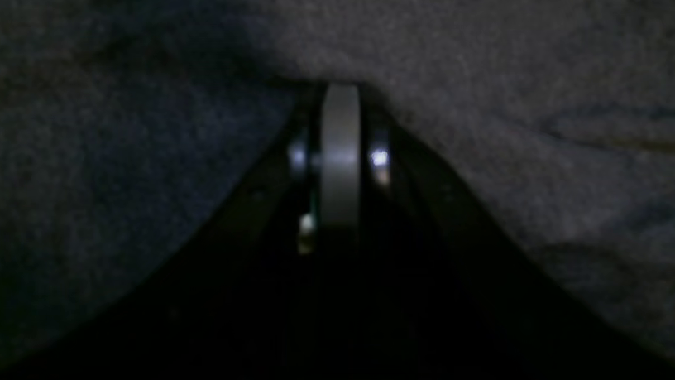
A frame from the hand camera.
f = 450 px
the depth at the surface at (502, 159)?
It's roughly 110 mm from the lens.
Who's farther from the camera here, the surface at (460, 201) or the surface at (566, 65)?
the surface at (566, 65)
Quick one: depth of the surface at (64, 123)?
It's 112 mm away.
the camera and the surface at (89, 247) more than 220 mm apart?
no
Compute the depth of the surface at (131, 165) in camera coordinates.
112 mm.
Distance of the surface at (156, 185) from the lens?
Close to 112 mm.
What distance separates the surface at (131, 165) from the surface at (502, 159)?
My estimate is 91 mm.
